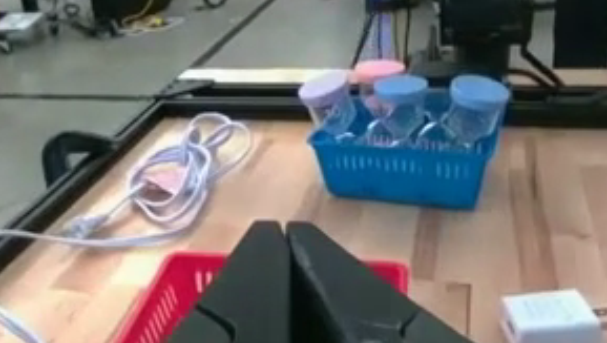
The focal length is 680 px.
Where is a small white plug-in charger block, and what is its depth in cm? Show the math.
Pixel: (551, 323)
Edges: (503, 327), (601, 320)
Size in the image = sqrt((601 - 503)^2 + (327 - 320)^2) = 98 px
Physical size ≈ 5.4 cm
Depth = focal length * physical size / size in the image = 680 * 5.4 / 98 = 37.5 cm
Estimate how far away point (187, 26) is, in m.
4.322
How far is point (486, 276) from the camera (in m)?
0.478
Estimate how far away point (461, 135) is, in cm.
54.7
